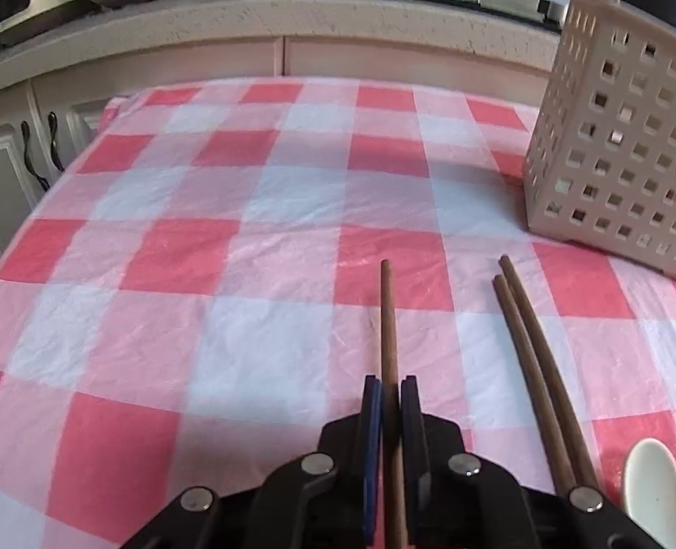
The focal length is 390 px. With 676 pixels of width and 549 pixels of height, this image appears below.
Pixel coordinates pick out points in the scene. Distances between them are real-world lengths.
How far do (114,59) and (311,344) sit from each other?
1.433ft

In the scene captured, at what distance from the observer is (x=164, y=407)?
14.0 cm

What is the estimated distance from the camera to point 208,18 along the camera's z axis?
12.81 inches

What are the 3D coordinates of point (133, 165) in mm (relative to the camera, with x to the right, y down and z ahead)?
(-159, -83, 264)

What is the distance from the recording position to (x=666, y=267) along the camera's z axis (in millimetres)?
193

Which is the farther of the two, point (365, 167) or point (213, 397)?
point (365, 167)

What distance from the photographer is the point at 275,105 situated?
1.097ft

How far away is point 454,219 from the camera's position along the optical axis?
0.224m

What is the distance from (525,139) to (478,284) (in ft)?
0.687

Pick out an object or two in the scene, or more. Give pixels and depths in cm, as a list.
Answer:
- red-and-white checked cloth (190, 333): 16.4 cm
- counter (393, 22): 32.3 cm
- beige perforated basket (640, 161): 15.8 cm
- brown chopstick (387, 320): 16.2 cm

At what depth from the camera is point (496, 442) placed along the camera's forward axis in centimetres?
13.1

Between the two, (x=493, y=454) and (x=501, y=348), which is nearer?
(x=493, y=454)

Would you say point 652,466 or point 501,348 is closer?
point 652,466

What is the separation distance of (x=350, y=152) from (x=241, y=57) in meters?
0.214

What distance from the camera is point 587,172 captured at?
17.7 centimetres

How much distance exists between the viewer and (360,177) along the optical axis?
25.0 cm

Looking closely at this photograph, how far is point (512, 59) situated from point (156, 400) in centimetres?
41.7

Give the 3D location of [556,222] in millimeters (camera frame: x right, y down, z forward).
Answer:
(129, -33, 206)
